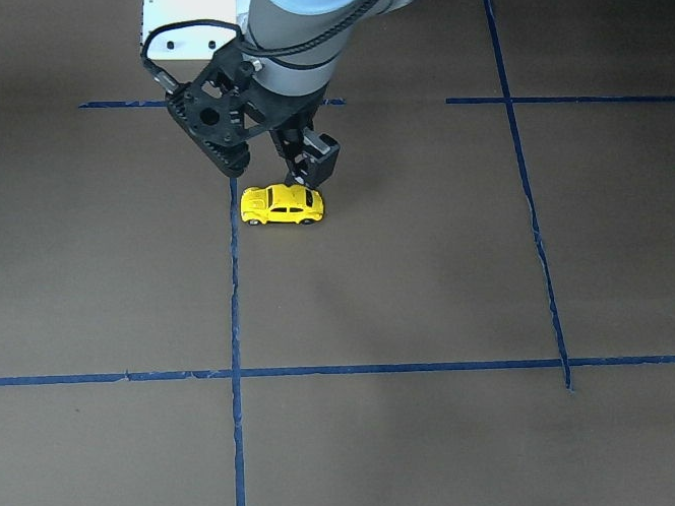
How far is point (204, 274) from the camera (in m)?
0.882
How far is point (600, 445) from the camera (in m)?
0.815
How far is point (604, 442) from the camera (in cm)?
81.5
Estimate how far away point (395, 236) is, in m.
0.919
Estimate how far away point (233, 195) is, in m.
0.929
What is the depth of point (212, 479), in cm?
78.2
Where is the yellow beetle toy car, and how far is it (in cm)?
(270, 203), 89.7 cm
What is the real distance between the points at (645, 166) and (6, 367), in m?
0.884
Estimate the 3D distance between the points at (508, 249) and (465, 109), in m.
0.228
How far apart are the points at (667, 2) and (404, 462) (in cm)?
86.8
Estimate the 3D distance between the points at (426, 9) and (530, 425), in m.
0.649
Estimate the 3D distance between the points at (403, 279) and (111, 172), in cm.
41.2
